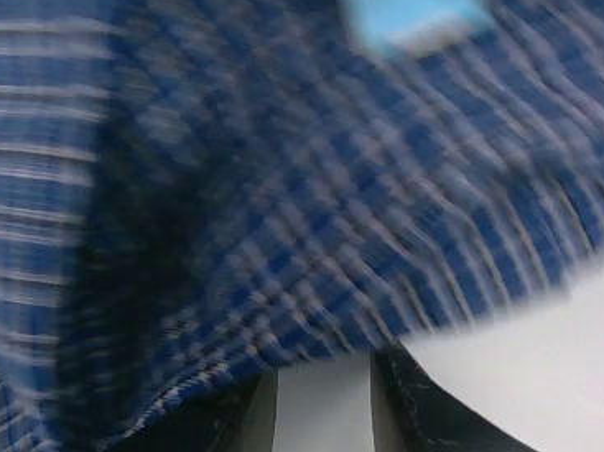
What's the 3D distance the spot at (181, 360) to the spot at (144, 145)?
I get 4.3 cm.
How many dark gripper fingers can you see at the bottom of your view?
I can see two dark gripper fingers.
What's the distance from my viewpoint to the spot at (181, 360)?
The depth is 12.6 cm.
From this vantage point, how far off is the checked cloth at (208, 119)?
Looks like 13.2 cm.
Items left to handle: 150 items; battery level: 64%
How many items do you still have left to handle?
I have 150 items left to handle.
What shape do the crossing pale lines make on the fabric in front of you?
squares or rectangles
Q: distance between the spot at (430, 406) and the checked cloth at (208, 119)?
I'd say 7.2 cm.
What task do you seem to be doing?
handling or folding fabric
